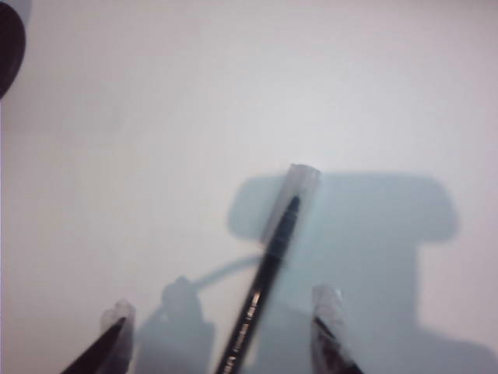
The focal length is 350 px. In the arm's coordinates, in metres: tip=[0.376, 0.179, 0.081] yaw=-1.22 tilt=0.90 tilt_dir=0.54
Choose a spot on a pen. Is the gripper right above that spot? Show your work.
Pen: pixel (268, 266)
Going straight down, the gripper lands at: (255, 319)
Error right in the image ≈ 0.006 m
Error up in the image ≈ 0.019 m
Image right, in the arm's axes = (cos(yaw), sin(yaw)) = (cos(-1.22), sin(-1.22)) = (0.344, -0.939)
Image up, in the arm's axes = (-sin(yaw), cos(yaw)) = (0.939, 0.344)
Move = error right * image right + error up * image up = 0.006 * (0.344, -0.939) + 0.019 * (0.939, 0.344) = (0.020, 0.001) m
New position = tip + move = (0.376, 0.179) + (0.020, 0.001) = (0.396, 0.180) m
Length of the move = sqrt(0.020^2 + 0.001^2) = 0.02002 m
Lined up (within 0.02 m)? 0.02002 >= 0.02, so no
